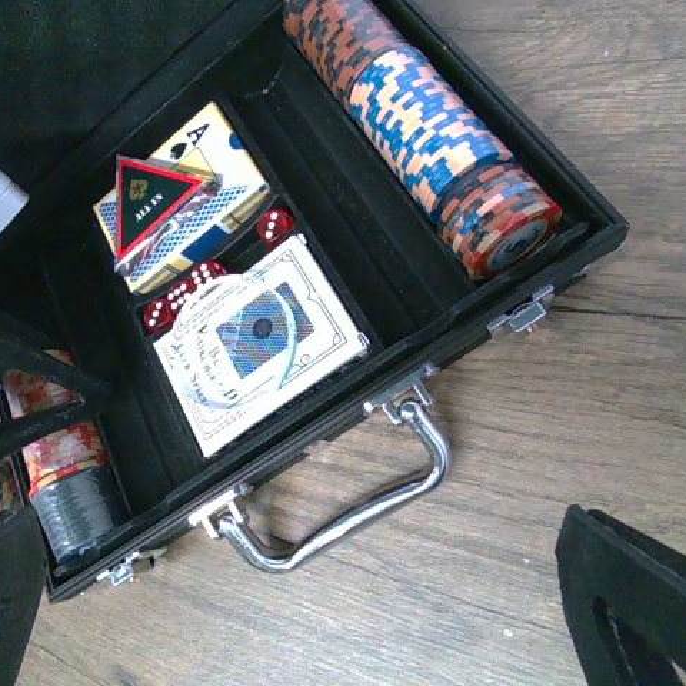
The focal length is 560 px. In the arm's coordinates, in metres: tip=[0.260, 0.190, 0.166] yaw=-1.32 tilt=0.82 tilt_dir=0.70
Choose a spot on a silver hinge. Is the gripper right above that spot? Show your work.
Silver hinge: at (523, 320)
Where the gripper would land: (454, 521)
Gap right in the image ≈ 0.035 m
Gap up in the image ≈ 0.073 m
Image right, in the arm's axes = (cos(yaw), sin(yaw)) = (cos(-1.32), sin(-1.32)) = (0.248, -0.969)
Image up, in the arm's axes = (-sin(yaw), cos(yaw)) = (0.969, 0.248)
Move = gap right × image right + gap up × image up = 0.035 × (0.248, -0.969) + 0.073 × (0.969, 0.248) = (0.079, -0.016) m
New position = tip + move = (0.260, 0.190) + (0.079, -0.016) = (0.339, 0.174) m
Length of the move = √(0.079² + (-0.016)²) = 0.081 m
Lined up (within 0.02 m)? 0.081 ≥ 0.02, so no
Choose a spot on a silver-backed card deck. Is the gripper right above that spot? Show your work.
Silver-backed card deck: at (329, 339)
Where the gripper would land: (454, 521)
Gap right in the image ≈ -0.042 m
Gap up in the image ≈ 0.075 m
Image right, in the arm's axes = (cos(yaw), sin(yaw)) = (cos(-1.32), sin(-1.32)) = (0.248, -0.969)
Image up, in the arm's axes = (-sin(yaw), cos(yaw)) = (0.969, 0.248)
Move = gap right × image right + gap up × image up = -0.042 × (0.248, -0.969) + 0.075 × (0.969, 0.248) = (0.062, 0.059) m
New position = tip + move = (0.260, 0.190) + (0.062, 0.059) = (0.322, 0.249) m
Length of the move = √(0.062² + 0.059²) = 0.086 m
Lined up (within 0.02 m)? 0.086 ≥ 0.02, so no
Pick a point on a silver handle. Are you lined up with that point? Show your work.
Silver handle: at (275, 560)
Where the gripper would land: (454, 521)
Gap right in the image ≈ -0.077 m
Gap up in the image ≈ -0.018 m
Image right, in the arm's axes = (cos(yaw), sin(yaw)) = (cos(-1.32), sin(-1.32)) = (0.248, -0.969)
Image up, in the arm's axes = (-sin(yaw), cos(yaw)) = (0.969, 0.248)
Move = gap right × image right + gap up × image up = -0.077 × (0.248, -0.969) + (-0.018) × (0.969, 0.248) = (-0.037, 0.070) m
New position = tip + move = (0.260, 0.190) + (-0.037, 0.070) = (0.223, 0.260) m
Length of the move = √((-0.037)² + 0.070²) = 0.079 m
Lined up (within 0.02 m)? 0.079 ≥ 0.02, so no
